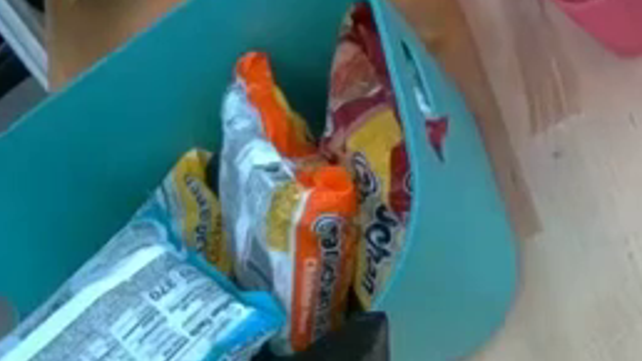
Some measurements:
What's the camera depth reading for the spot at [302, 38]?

Somewhere near 39.7 cm.

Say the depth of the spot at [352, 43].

It's about 37.2 cm away.

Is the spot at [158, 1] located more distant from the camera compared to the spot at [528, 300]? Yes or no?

Yes

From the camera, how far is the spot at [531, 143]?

About 39.3 cm.

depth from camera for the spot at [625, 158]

About 35.6 cm.

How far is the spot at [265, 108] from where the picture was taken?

It's about 38.2 cm away.

